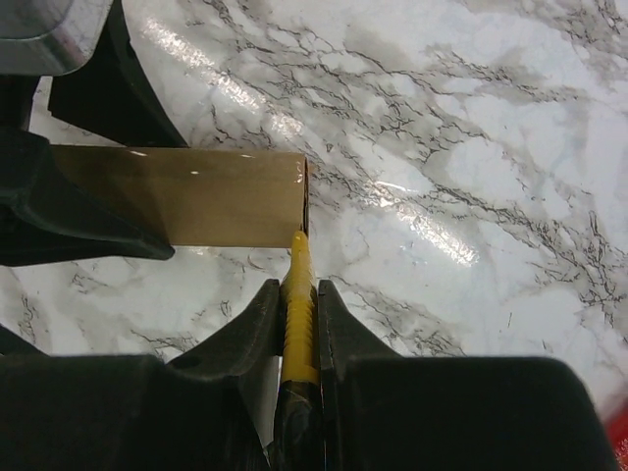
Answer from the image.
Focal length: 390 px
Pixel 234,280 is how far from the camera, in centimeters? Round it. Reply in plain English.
Relative to the camera, pixel 234,280 sits at a depth of 31 centimeters.
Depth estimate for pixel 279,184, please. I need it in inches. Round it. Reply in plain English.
The camera sees pixel 279,184 at a depth of 8 inches.
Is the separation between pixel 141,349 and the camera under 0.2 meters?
No
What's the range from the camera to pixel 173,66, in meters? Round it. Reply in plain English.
Pixel 173,66 lies at roughly 0.29 meters from the camera.
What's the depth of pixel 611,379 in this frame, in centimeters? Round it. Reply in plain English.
Pixel 611,379 sits 32 centimeters from the camera.
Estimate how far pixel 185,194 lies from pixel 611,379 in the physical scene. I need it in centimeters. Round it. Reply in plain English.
Pixel 611,379 and pixel 185,194 sit about 37 centimeters from each other.
